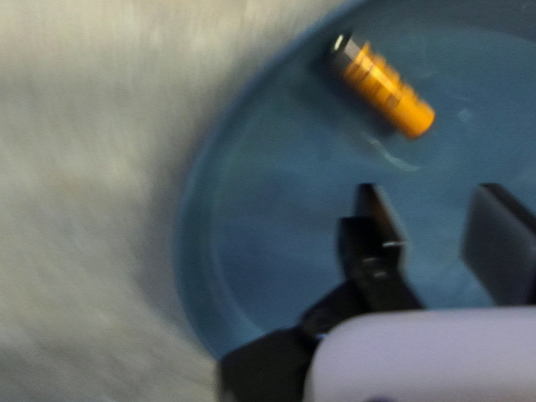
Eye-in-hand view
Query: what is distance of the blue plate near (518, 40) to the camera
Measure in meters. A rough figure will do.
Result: I'd estimate 0.16 m.
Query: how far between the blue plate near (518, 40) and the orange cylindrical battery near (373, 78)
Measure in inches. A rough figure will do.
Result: roughly 2 in
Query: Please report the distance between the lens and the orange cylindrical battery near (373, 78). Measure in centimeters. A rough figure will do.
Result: The orange cylindrical battery near (373, 78) sits about 16 cm away.
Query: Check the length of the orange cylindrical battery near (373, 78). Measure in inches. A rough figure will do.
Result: It measures roughly 2 in.
